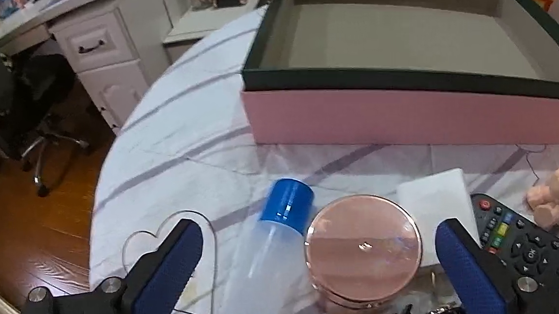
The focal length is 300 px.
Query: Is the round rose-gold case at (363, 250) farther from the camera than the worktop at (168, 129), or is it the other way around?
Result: I think the worktop.
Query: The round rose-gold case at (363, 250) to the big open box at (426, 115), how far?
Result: Estimated: 10.3 cm.
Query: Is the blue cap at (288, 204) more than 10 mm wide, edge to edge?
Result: Yes.
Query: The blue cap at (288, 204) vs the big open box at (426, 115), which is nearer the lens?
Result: The closer one is the blue cap.
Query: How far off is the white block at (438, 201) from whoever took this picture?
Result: It's roughly 14.0 cm from the lens.
